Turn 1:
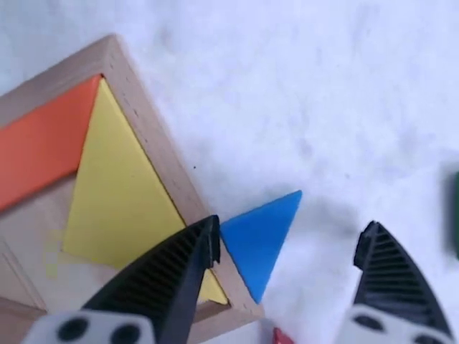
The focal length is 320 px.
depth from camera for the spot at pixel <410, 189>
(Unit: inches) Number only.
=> 5.0
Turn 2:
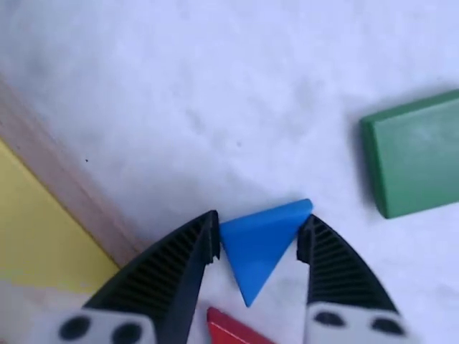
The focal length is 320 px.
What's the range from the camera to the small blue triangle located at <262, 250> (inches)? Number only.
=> 4.9
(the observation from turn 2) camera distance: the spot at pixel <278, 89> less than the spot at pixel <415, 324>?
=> Yep
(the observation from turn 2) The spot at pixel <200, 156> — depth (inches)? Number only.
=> 4.6
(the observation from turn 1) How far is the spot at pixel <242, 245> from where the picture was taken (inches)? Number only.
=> 5.2
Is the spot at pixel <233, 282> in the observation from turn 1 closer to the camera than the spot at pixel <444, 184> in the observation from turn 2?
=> Nope
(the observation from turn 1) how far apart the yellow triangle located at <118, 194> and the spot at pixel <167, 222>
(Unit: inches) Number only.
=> 0.9
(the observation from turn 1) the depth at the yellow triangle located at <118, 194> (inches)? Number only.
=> 5.0
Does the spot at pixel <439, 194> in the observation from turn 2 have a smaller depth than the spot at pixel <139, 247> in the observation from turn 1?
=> Yep
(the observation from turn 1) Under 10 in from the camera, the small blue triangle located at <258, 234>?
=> Yep
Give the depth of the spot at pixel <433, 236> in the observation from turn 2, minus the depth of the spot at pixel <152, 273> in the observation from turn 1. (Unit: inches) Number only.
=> 1.3
